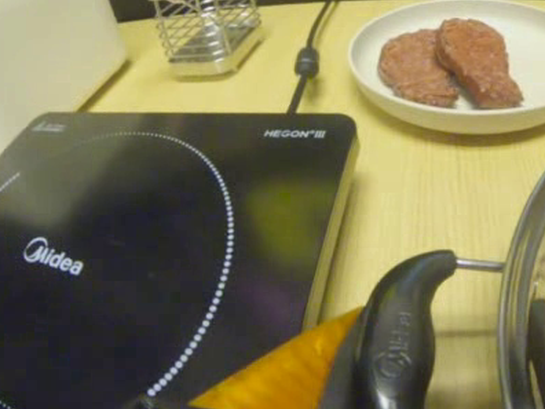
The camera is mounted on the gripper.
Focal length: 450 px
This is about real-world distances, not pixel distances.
### how far the spot at <353, 244> from the spot at <381, 309>
Answer in a sentence.
The real-world distance between the spot at <353, 244> and the spot at <381, 309> is approximately 12.5 centimetres.

### Which is at a greater distance from the camera, the spot at <384, 320> or the spot at <353, 244>? Answer in a sentence.
Of the spot at <384, 320> and the spot at <353, 244>, the more remote from the camera is the spot at <353, 244>.

### Measure how far the spot at <263, 58> and the spot at <258, 59> are from each other. Answer in a sentence.
distance from the spot at <263, 58> to the spot at <258, 59> is roughly 0.7 centimetres

### Camera-to-spot at <381, 309> range? Answer in a sentence.
From where the picture was taken, the spot at <381, 309> is about 12.9 centimetres away.

### Checking: how far is the spot at <258, 59> from my camera right now? Answer in a sentence.
The camera's distance to the spot at <258, 59> comes out to 45.2 centimetres.

### Measure how far the spot at <413, 375> and the spot at <190, 350> are from each other. Answer in a sentence.
distance from the spot at <413, 375> to the spot at <190, 350> is roughly 9.6 centimetres

### nearer the camera? the spot at <190, 350> or the spot at <263, 58>
Answer in a sentence.
From the camera's viewpoint, the closer of the spot at <190, 350> and the spot at <263, 58> is the spot at <190, 350>.

